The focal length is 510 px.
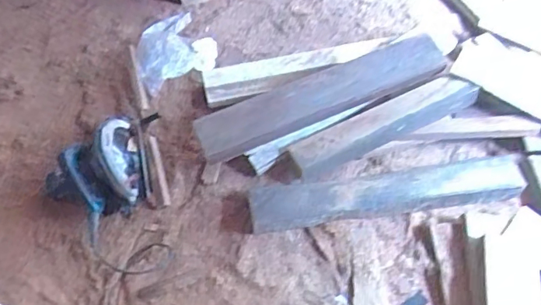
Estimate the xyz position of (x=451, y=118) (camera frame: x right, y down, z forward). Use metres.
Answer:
(0.400, -0.074, 1.120)

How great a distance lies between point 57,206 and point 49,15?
1.936 feet

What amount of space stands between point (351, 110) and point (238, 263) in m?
0.42

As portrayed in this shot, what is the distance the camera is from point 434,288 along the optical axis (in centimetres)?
102.9

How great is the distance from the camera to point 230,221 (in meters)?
1.12

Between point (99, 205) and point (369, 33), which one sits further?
point (369, 33)

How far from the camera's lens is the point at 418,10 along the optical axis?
4.117 feet

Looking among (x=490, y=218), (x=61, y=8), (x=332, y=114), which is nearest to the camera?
(x=490, y=218)

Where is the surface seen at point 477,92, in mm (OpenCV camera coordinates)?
(455, -131, 1118)

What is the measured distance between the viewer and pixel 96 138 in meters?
1.13

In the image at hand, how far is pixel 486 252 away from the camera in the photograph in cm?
100.4

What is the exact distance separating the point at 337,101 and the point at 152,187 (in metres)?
0.46

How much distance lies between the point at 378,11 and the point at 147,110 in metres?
0.63

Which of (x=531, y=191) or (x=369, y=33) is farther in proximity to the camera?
(x=369, y=33)

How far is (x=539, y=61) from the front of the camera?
3.848 feet

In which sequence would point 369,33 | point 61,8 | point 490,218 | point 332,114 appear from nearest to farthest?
point 490,218 < point 332,114 < point 369,33 < point 61,8

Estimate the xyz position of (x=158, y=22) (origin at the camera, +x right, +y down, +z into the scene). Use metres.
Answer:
(-0.298, -0.345, 1.349)

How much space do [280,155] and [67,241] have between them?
51.8cm

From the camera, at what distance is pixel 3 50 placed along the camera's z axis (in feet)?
4.60

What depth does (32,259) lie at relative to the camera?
1.14 m

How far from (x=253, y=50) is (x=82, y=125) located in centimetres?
47.5

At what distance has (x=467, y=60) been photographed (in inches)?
45.47

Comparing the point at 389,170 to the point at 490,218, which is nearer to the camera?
the point at 490,218
